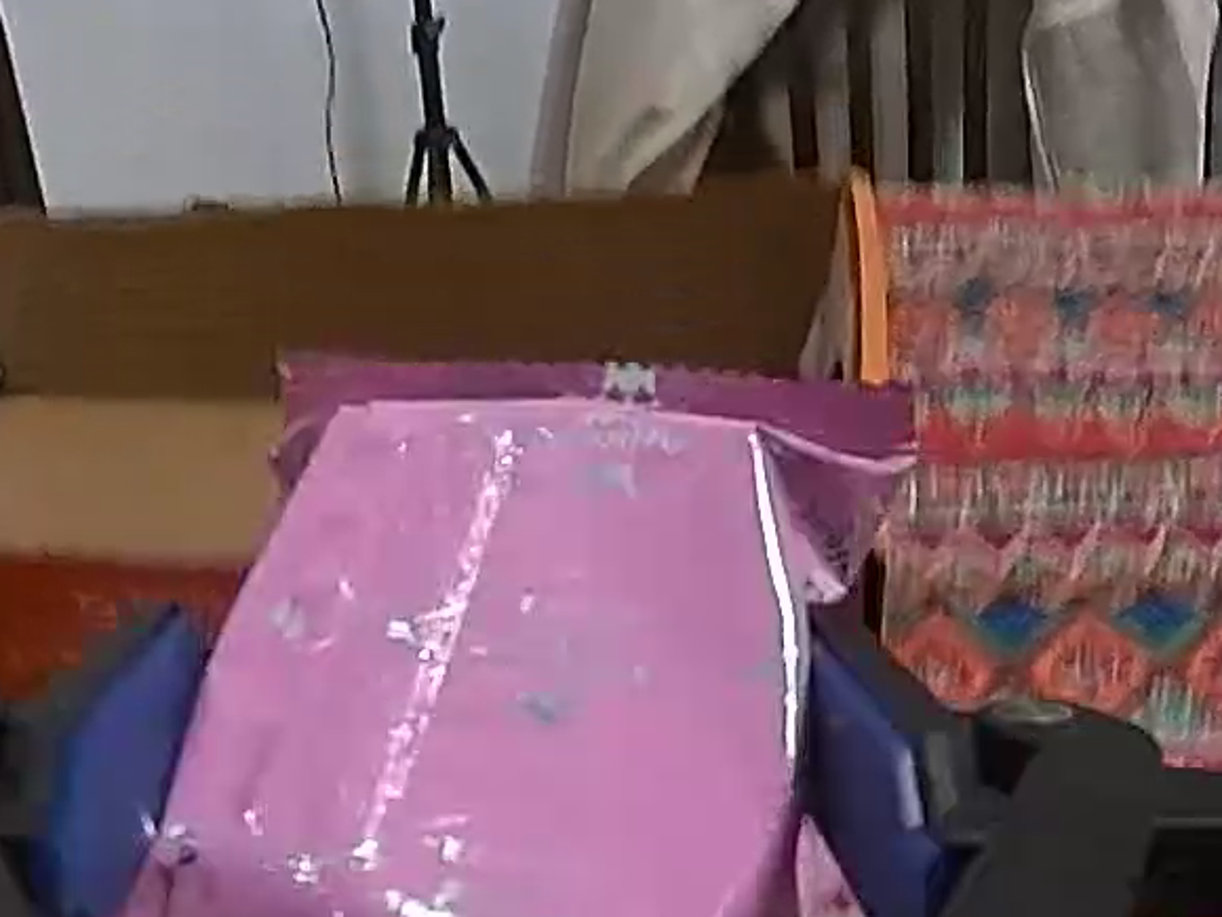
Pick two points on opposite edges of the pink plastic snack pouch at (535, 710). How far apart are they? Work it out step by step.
Real size: about 4.6 cm
Endpoints: (217, 649), (798, 761)
Size in pixels = sqrt((798 - 217)^2 + (761 - 649)^2) = 592 px
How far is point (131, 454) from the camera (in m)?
0.491
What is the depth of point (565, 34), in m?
1.340
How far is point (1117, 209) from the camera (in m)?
0.619
